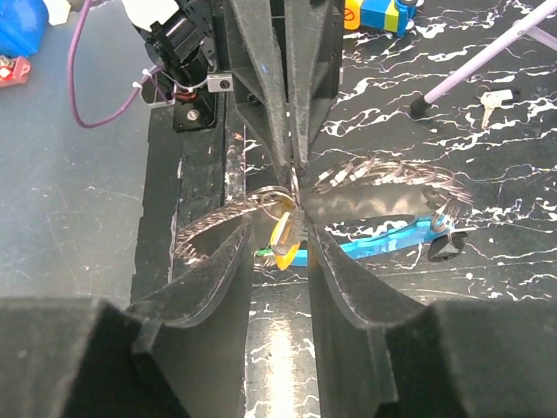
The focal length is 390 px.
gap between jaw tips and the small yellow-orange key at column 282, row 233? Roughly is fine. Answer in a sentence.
The gap is 30 mm.
